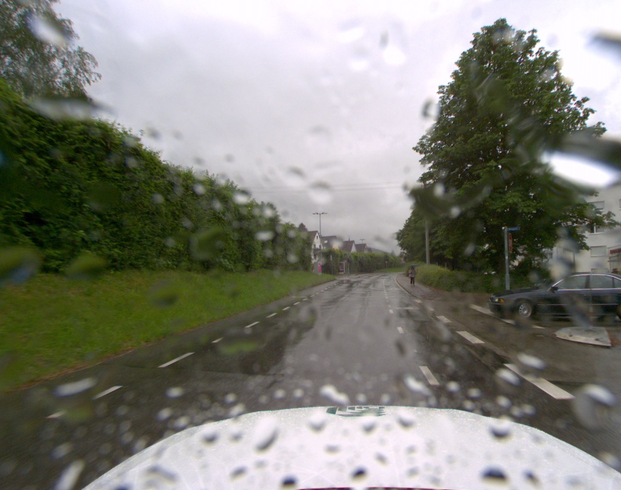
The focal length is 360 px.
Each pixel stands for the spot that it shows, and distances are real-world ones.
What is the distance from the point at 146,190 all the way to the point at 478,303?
13.6 m

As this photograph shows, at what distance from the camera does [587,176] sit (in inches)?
646

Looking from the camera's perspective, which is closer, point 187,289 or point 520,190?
point 187,289

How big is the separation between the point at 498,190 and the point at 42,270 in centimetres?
1706

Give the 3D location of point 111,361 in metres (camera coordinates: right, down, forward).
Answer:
(-3.67, 2.17, 7.00)

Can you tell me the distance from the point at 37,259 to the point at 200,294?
17.3ft

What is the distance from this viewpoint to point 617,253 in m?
34.7

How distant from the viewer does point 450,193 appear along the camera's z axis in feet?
59.2

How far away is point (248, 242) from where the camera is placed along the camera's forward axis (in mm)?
22937

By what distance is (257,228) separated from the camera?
25.6m

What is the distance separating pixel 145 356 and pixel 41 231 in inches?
192

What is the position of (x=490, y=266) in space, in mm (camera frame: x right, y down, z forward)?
(11168, 1325, 20858)

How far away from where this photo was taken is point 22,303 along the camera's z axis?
7.68 meters

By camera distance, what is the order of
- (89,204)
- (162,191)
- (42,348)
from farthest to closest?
(162,191), (89,204), (42,348)

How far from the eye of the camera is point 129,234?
40.8 feet

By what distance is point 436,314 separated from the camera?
11.3 m

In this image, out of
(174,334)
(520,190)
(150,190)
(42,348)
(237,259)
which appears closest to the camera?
(42,348)

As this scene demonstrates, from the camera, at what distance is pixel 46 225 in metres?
9.81

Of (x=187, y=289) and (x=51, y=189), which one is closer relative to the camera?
(x=51, y=189)

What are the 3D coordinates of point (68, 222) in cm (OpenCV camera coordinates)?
(-620, -54, 1013)

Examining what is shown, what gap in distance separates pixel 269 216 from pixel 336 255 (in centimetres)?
3164

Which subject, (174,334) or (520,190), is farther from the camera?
(520,190)

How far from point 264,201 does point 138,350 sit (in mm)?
23713
